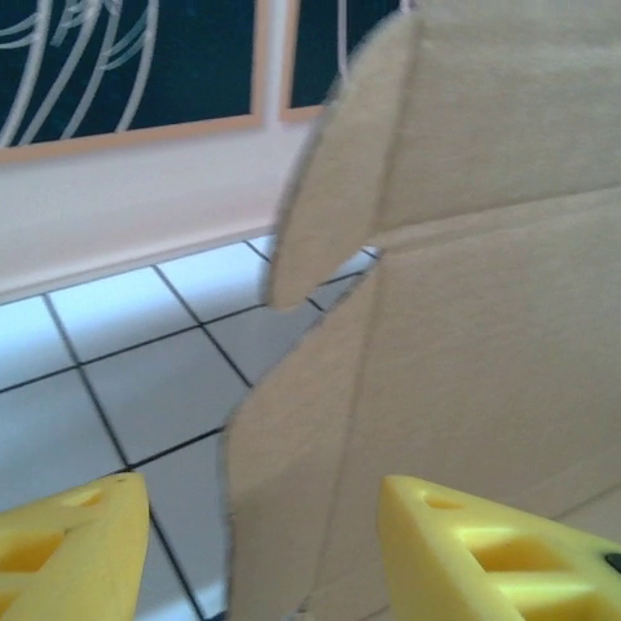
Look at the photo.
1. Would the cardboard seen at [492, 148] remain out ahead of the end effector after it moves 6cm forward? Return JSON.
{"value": false}
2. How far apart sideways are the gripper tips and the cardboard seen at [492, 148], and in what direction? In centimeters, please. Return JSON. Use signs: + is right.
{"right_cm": 5.0}
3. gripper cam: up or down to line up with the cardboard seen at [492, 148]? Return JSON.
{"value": "up"}
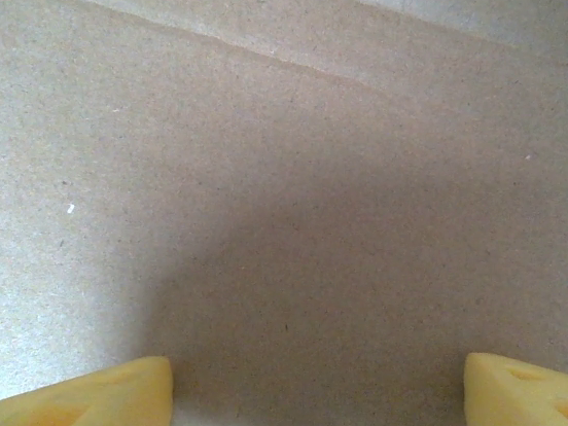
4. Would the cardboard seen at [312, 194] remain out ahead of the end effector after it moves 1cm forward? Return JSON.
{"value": true}
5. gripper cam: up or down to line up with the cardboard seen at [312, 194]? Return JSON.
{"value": "up"}
